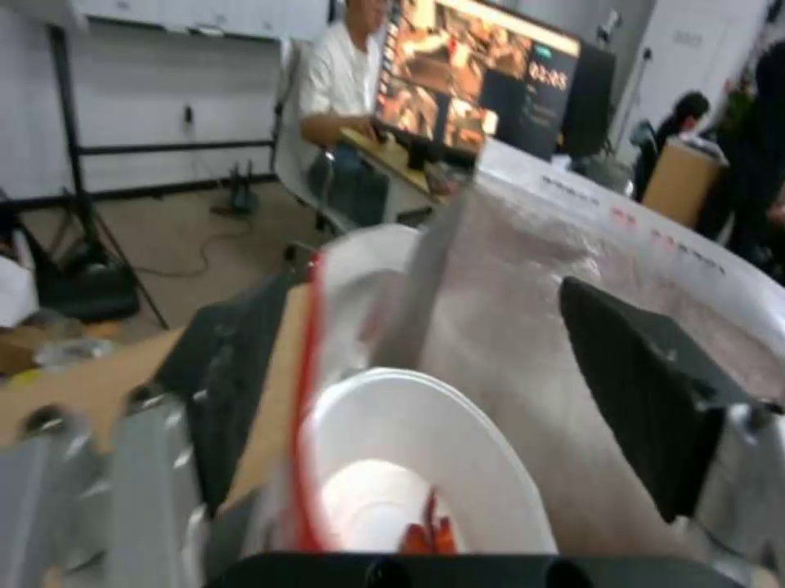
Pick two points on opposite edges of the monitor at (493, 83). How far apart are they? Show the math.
Real size ≈ 62.0 cm
Edges: (382, 55), (567, 102)
Size in the image = sqrt((567 - 382)^2 + (102 - 55)^2) = 191 px
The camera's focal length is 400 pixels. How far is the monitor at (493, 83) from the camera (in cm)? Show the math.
Depth = focal length * real size / size in the image = 400 * 62.0 / 191 = 129.8 cm
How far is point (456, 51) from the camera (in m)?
1.284
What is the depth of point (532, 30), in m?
1.261
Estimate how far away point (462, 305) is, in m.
0.379
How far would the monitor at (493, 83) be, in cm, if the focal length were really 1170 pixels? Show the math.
Depth = focal length * real size / size in the image = 1170 * 62.0 / 191 = 379.8 cm
